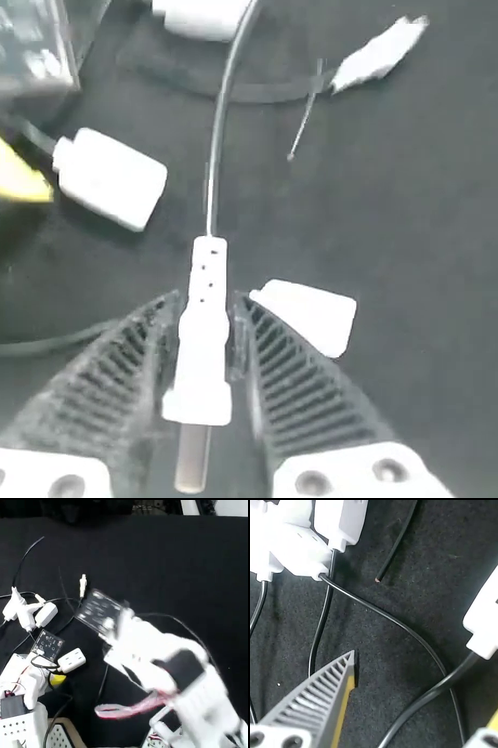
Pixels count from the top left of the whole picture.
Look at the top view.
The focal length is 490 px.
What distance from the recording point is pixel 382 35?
0.984 feet

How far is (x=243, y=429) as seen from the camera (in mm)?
263

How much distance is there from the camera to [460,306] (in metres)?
0.304

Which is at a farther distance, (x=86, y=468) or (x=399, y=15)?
(x=399, y=15)

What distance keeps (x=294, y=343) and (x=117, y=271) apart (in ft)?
0.574

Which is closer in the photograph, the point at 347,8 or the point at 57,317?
the point at 57,317

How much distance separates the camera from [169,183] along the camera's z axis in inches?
10.82

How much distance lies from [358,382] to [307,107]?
0.165 metres

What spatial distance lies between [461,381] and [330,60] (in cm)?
21.0

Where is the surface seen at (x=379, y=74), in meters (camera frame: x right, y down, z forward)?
(0.082, -0.110, 0.310)

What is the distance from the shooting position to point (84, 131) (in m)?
0.253

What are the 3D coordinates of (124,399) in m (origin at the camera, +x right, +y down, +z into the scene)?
(-0.023, 0.028, 0.092)

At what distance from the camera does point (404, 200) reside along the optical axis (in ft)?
1.001

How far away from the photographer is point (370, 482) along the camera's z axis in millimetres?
75

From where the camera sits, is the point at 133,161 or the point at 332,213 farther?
the point at 332,213

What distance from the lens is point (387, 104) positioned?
0.310 meters

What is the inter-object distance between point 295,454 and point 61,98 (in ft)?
0.806
